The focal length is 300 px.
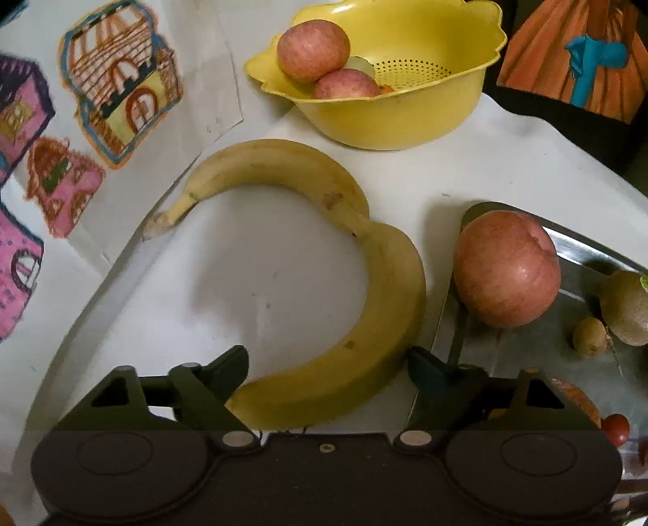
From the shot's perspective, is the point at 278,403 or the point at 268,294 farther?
the point at 268,294

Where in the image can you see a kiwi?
(626, 308)

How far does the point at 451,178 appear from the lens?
23.4 cm

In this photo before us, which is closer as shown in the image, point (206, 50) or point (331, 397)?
point (331, 397)

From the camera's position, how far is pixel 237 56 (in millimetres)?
201

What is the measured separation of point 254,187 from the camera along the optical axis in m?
0.237

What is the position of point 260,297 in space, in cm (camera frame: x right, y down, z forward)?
(-4.3, 1.1, 19.2)

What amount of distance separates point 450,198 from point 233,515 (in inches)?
9.58

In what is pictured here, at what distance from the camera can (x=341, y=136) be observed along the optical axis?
23.0cm

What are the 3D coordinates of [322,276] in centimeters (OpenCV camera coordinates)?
(-0.3, -0.2, 19.7)

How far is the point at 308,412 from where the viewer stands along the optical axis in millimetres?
134

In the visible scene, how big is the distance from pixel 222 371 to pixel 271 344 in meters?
0.074

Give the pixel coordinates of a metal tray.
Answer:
(506, 356)

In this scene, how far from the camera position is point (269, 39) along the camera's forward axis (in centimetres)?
22.1

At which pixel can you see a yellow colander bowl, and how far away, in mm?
(405, 117), 182 mm

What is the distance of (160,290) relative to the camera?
0.197 meters

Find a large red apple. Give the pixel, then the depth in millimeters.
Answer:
[506,275], 129 millimeters

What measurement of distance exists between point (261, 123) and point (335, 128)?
103mm

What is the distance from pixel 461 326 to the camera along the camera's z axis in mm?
167

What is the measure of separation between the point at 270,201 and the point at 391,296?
0.128 meters
